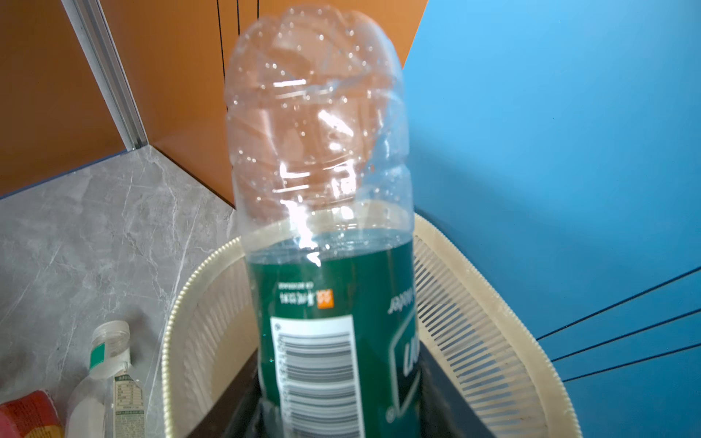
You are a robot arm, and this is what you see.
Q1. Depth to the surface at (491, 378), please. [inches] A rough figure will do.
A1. Around 9 inches.

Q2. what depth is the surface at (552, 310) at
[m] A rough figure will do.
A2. The camera is 0.32 metres from the surface at (552, 310).

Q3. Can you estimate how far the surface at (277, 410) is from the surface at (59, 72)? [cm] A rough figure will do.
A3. ~77 centimetres

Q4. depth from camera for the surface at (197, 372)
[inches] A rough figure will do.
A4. Looks like 6 inches.

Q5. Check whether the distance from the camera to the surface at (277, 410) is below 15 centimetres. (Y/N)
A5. Y

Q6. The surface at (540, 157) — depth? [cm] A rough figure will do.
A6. Looks like 24 centimetres.

